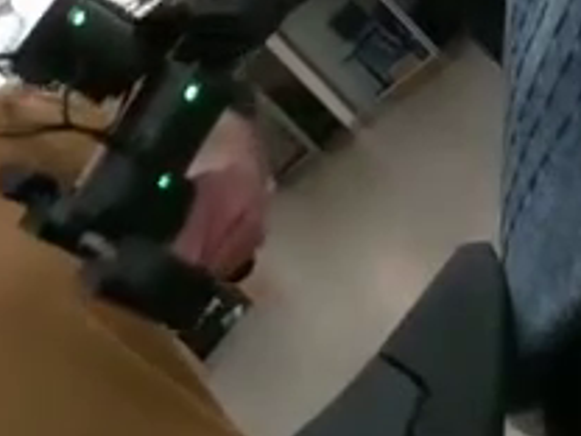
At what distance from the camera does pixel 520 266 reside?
9.1 cm

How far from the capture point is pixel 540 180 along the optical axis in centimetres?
9.3

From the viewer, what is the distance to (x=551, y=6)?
0.090 meters

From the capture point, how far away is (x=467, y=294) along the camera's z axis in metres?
0.086

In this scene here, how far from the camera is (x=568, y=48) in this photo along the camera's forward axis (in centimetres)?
8.8

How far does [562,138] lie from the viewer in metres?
0.090

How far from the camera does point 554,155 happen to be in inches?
3.58

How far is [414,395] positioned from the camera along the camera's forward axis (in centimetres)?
6.7
